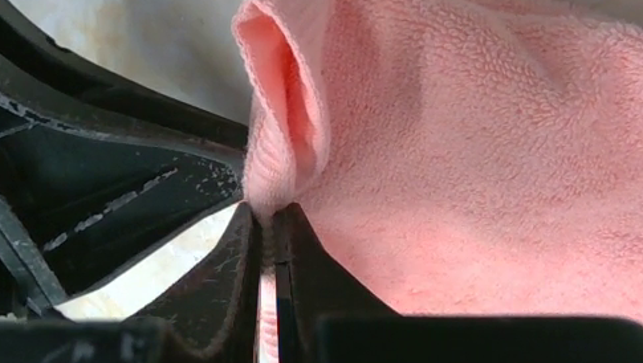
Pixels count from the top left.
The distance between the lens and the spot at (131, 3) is 22.0 centimetres.
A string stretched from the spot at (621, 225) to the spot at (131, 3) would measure 18.8 centimetres.
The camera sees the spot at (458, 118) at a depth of 16.2 centimetres.
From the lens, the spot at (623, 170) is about 15.6 centimetres away.
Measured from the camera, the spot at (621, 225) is 16.4 centimetres away.
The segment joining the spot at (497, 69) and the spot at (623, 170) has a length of 4.3 centimetres.
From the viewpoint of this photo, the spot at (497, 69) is 15.1 centimetres away.
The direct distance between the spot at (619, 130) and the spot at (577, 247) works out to 3.9 centimetres.
